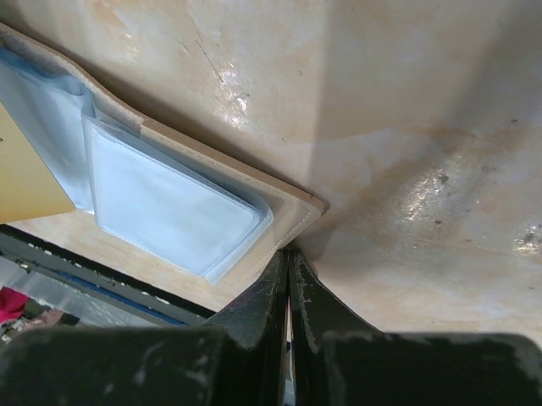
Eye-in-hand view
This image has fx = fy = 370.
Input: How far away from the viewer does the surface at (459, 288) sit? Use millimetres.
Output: 120 millimetres
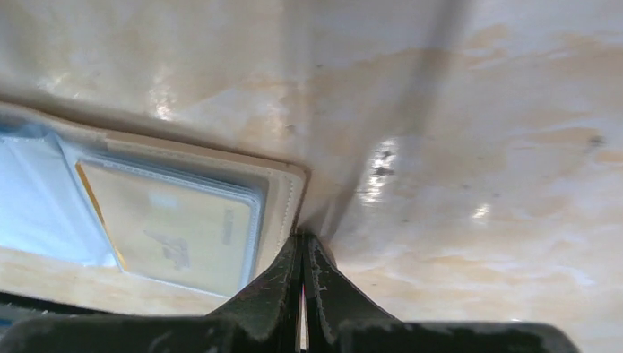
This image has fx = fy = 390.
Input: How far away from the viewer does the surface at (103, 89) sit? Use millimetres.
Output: 102 millimetres
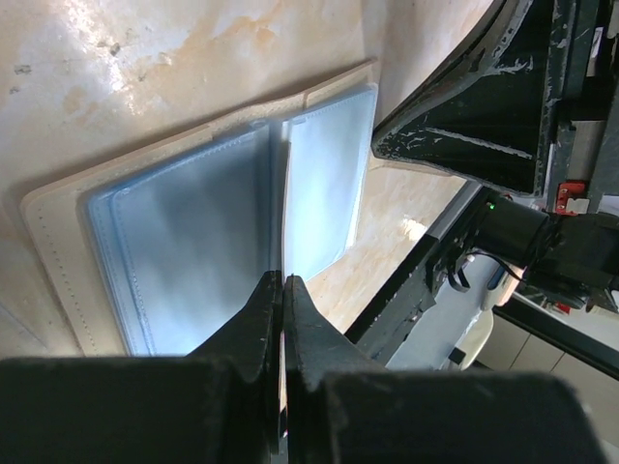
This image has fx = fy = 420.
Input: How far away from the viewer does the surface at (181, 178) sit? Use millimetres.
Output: 133 millimetres
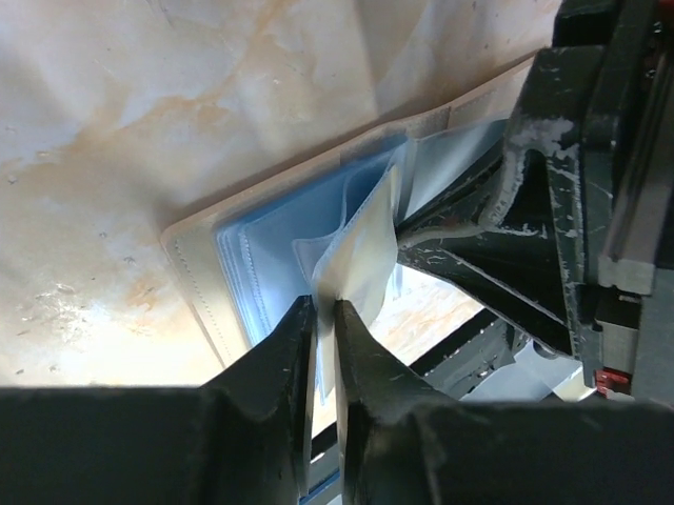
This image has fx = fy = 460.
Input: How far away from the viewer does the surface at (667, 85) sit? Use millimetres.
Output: 75 millimetres
